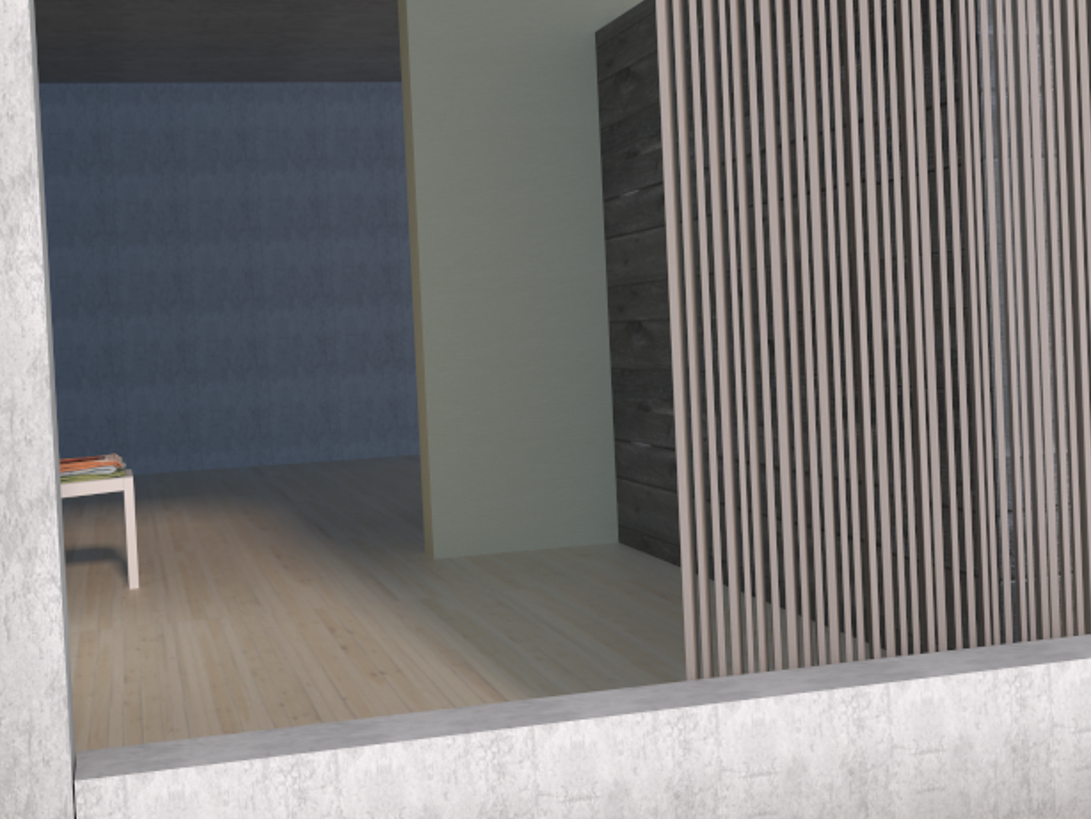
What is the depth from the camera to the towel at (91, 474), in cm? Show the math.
Edges: (60, 479), (130, 472)
Physical size across the line of sight ≈ 27.3 cm
Apparent size = √((130 − 60)² + (479 − 472)²) = 70 px
Focal length ≈ 1580 px
Distance = focal length × physical size ÷ apparent size = 1580 × 27.3 ÷ 70 = 616.2 cm
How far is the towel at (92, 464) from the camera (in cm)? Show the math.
Edges: (59, 469), (125, 462)
Physical size across the line of sight ≈ 25.8 cm
Apparent size = √((125 − 59)² + (469 − 462)²) = 66 px
Distance = focal length × physical size ÷ apparent size = 1580 × 25.8 ÷ 66 = 617.6 cm
